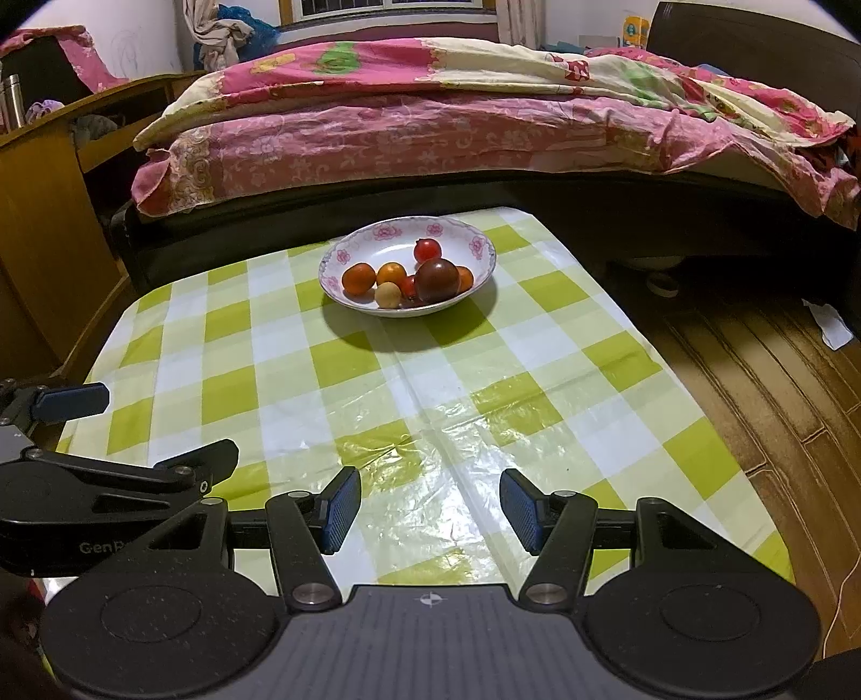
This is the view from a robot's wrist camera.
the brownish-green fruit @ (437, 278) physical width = 3.9 cm
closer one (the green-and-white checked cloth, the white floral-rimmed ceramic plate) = The green-and-white checked cloth
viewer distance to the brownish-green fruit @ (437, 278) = 33.0 cm
